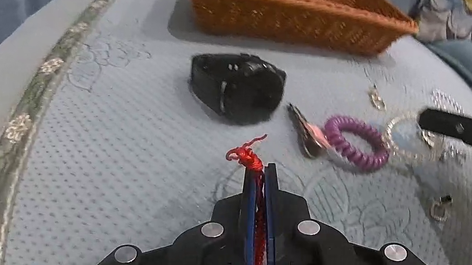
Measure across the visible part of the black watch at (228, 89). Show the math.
Actual span ~ 6.8 cm
Opposite edges: (192, 89), (283, 89)
Span in the image = 283 - 192 = 91 px
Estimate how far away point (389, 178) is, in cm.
18.0
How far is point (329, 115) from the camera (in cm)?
22.3
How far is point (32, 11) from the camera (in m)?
0.433
